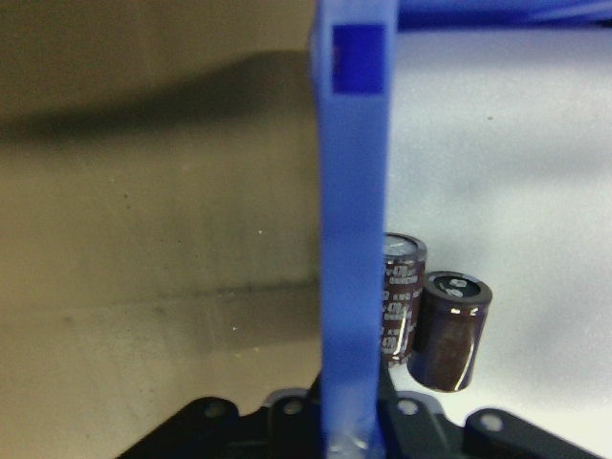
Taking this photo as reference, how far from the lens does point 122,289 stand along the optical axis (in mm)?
277

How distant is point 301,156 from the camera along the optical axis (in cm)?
25.1

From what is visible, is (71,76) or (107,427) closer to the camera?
(71,76)

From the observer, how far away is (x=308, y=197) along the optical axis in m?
0.262

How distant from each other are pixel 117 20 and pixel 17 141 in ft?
0.275

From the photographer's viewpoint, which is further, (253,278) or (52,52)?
(253,278)

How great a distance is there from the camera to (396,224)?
0.879ft

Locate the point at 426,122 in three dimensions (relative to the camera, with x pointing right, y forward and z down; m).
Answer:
(0.064, 0.244, -0.059)

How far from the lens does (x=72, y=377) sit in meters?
0.303

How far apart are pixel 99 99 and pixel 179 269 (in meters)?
0.106

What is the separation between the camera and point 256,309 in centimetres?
29.3

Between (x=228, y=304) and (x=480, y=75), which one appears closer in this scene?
(x=480, y=75)

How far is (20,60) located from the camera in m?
0.216

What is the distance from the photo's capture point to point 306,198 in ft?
0.860

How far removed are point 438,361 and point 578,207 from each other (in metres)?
0.141

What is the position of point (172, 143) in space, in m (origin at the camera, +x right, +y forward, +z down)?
(-0.075, 0.241, -0.047)

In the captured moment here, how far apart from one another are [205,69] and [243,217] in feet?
0.278

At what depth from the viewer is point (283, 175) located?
25.5cm

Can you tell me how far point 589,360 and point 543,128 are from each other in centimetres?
19.1

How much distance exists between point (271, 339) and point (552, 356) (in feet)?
0.680

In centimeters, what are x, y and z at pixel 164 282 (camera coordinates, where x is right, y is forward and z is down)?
(-9.1, 27.8, 3.3)
